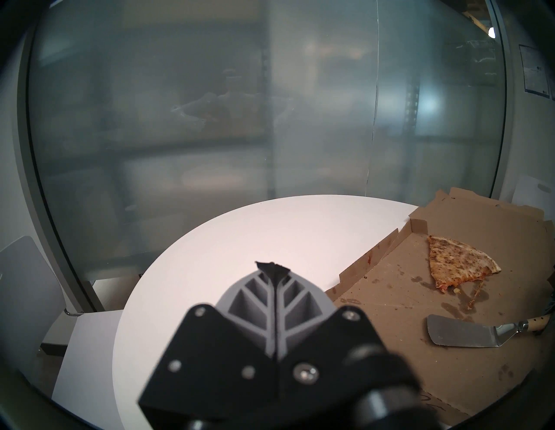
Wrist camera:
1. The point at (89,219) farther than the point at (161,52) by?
Around 13.5 cm.
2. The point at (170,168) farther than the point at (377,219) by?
Around 11.4 cm.
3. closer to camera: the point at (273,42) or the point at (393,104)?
The point at (273,42).
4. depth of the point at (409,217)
Around 59.9 cm.
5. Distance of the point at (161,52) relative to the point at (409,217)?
Around 94.6 cm.
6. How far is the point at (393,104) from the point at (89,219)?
Around 138.3 cm.
